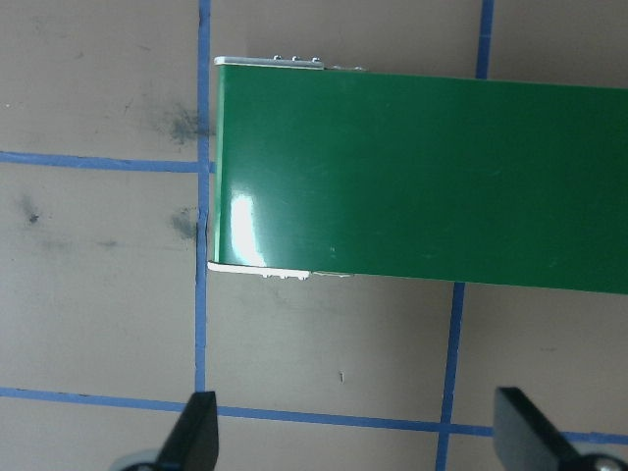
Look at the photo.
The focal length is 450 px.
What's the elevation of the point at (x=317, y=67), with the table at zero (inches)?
Approx. 2.6 inches
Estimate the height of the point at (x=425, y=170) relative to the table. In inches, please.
Approx. 2.7 inches
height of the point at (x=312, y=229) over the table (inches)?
Approx. 2.8 inches
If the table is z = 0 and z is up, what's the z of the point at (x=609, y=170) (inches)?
Approx. 2.7 inches
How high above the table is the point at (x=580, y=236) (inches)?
Approx. 2.7 inches
